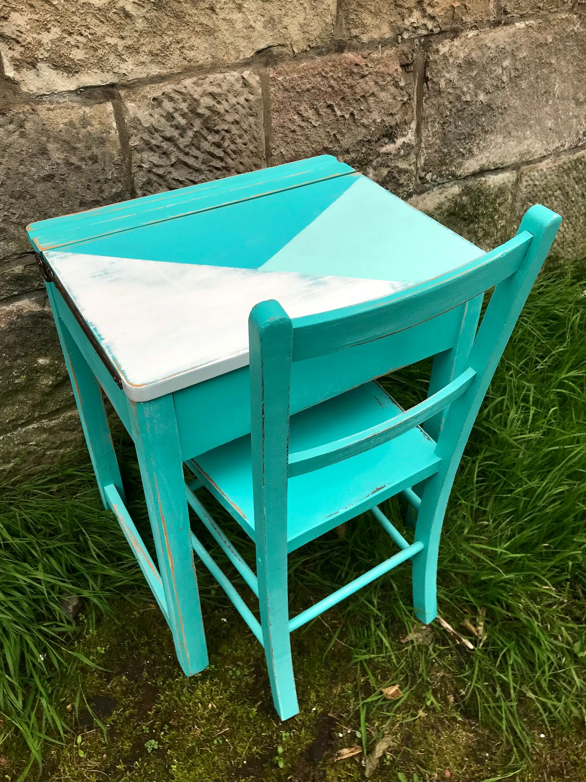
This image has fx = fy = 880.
Edge to edge, how wide is the weathered stone block near (x=348, y=113)?
Options: 1.70 m | 0.35 m | 0.59 m | 1.00 m
0.35 m

What's the grasp width for the chair back post near (x=273, y=488)?
0.04 m

Which is nearer to us in this shot, the chair back post near (x=273, y=488) or the weathered stone block near (x=348, y=113)?
Options: the chair back post | the weathered stone block
the chair back post

